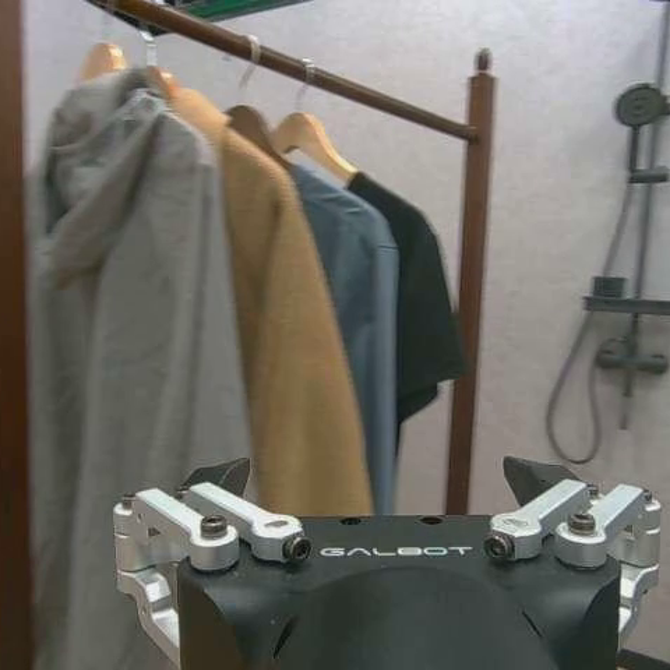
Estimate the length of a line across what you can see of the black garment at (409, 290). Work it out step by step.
Real size: about 24.9 cm
Opposite edges: (388, 191), (433, 400)
Size in pixels = sqrt((433 - 388)^2 + (400 - 191)^2) = 214 px
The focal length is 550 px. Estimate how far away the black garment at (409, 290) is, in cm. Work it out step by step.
Distance = focal length * real size / size in pixels = 550 * 24.9 / 214 = 64.0 cm
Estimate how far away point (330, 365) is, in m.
0.489
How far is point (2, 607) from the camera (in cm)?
53.6
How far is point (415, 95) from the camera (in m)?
1.900
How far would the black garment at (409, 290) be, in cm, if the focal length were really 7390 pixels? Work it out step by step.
Distance = focal length * real size / size in pixels = 7390 * 24.9 / 214 = 859.9 cm
